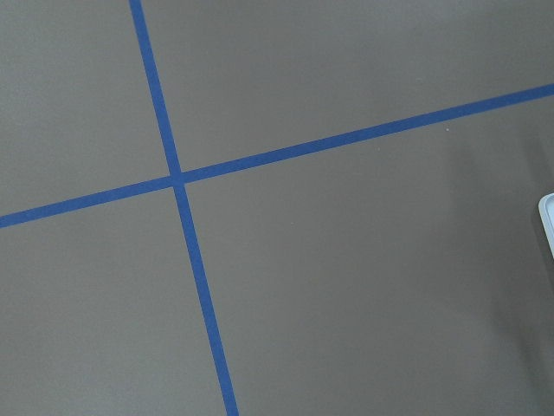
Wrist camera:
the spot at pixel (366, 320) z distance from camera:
0.35 m
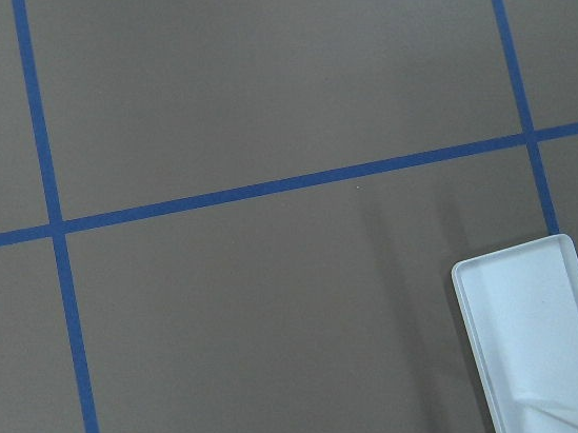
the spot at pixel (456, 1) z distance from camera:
0.43 m
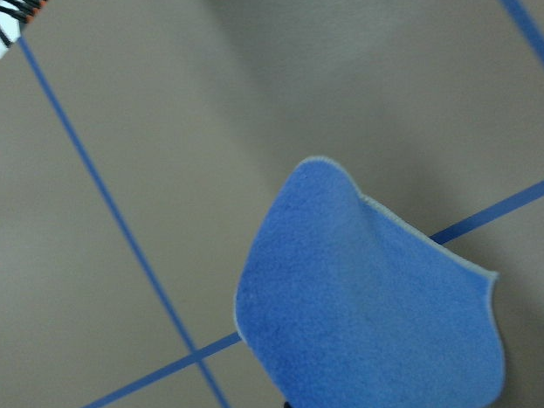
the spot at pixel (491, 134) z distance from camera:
0.30 m
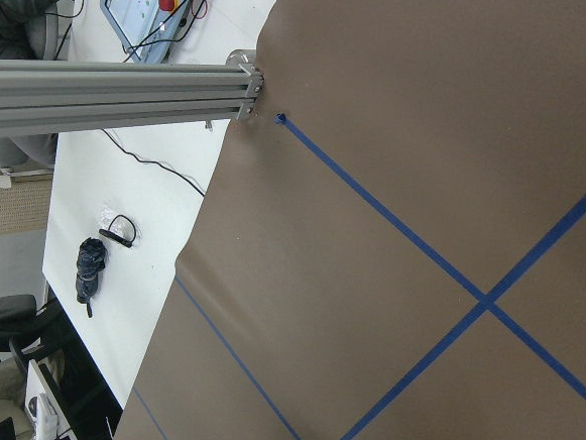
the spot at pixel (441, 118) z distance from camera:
0.46 m
